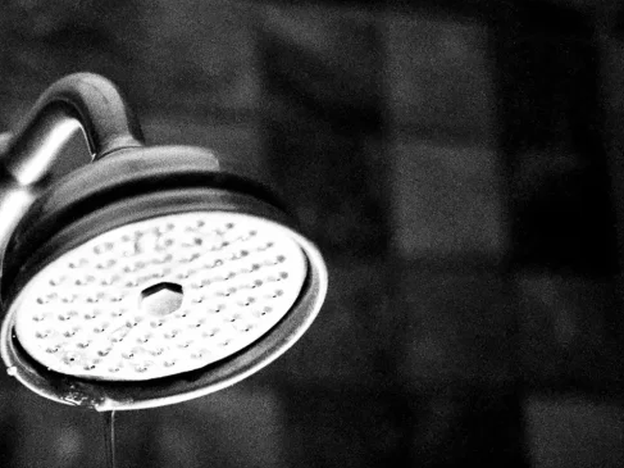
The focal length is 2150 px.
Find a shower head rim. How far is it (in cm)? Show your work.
Position in the image: (182, 380)
Edge pixels: (7, 368), (327, 272)
Size in pixels = √((327 - 7)² + (368 - 272)²) = 334 px
True size ≈ 8.3 cm
Depth = focal length × true size / size in pixels = 2150 × 8.3 / 334 = 53.4 cm
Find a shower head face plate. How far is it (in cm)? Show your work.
Position in the image: (162, 296)
Edge pixels: (17, 334), (305, 259)
Size in pixels = √((305 - 17)² + (334 - 259)²) = 298 px
True size ≈ 7.2 cm
Depth = focal length × true size / size in pixels = 2150 × 7.2 / 298 = 51.9 cm
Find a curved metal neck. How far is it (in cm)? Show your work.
Position in the image: (68, 119)
Edge pixels: (1, 160), (124, 100)
Size in pixels = √((124 - 1)² + (160 - 100)²) = 137 px
True size ≈ 3.4 cm
Depth = focal length × true size / size in pixels = 2150 × 3.4 / 137 = 53.4 cm
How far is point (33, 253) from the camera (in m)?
0.49
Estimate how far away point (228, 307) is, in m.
0.53
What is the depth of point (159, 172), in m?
0.48
